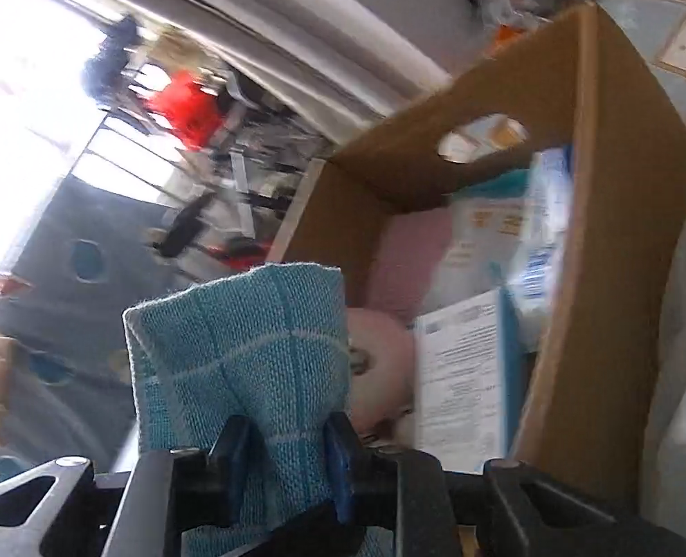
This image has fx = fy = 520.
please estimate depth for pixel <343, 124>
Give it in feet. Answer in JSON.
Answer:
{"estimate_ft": 5.6}
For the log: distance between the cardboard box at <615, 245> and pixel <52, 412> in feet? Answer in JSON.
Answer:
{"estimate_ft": 8.1}
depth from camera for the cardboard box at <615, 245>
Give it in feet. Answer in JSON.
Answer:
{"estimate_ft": 0.6}
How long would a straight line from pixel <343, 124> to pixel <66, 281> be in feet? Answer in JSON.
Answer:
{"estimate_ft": 4.8}
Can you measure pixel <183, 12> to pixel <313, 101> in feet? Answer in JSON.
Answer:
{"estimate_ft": 1.7}
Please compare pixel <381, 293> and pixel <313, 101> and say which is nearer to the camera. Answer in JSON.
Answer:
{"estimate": "pixel <381, 293>"}
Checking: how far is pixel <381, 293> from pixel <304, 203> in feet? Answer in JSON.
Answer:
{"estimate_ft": 0.3}
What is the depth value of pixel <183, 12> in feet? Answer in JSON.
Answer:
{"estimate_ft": 4.5}
